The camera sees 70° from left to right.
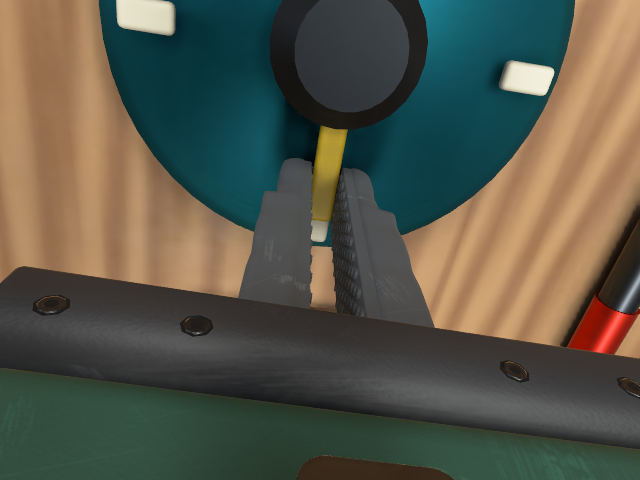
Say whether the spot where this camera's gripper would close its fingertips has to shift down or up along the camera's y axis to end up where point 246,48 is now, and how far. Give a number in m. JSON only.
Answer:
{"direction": "up", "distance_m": 0.046}

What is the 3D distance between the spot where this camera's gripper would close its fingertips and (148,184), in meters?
0.090

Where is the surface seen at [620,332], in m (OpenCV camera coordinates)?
(0.166, 0.051, 0.254)

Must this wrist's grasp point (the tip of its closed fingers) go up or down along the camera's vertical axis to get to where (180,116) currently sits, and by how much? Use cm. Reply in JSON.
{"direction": "up", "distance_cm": 2.6}

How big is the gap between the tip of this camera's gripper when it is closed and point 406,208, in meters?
0.038

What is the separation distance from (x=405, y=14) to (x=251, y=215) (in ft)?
0.314

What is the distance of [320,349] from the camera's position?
69 millimetres

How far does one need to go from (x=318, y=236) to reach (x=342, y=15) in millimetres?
83

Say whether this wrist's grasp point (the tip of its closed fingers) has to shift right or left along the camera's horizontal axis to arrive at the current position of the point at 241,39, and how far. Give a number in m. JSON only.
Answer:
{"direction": "left", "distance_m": 0.027}

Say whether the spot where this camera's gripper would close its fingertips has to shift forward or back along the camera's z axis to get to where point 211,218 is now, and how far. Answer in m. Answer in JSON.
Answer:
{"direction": "forward", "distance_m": 0.046}

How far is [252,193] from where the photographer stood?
0.186m

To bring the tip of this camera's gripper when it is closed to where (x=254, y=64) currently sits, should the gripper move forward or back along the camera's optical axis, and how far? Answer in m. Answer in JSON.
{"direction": "back", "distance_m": 0.025}

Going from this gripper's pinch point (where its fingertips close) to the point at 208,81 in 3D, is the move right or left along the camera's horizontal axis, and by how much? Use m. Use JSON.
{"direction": "left", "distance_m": 0.040}

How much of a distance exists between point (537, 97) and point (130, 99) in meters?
0.153

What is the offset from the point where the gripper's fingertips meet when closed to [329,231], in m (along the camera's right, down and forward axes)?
(0.004, 0.016, 0.013)

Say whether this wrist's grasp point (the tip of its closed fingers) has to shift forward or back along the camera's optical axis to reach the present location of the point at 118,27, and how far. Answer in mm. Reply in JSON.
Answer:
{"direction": "back", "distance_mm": 29}

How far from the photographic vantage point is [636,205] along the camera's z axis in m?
0.242

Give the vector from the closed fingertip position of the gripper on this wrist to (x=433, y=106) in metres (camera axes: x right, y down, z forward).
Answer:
(0.042, -0.030, -0.014)

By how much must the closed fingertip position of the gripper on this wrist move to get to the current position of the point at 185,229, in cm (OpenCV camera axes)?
(-6.9, 1.4, 4.8)

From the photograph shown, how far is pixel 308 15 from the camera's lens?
137 millimetres
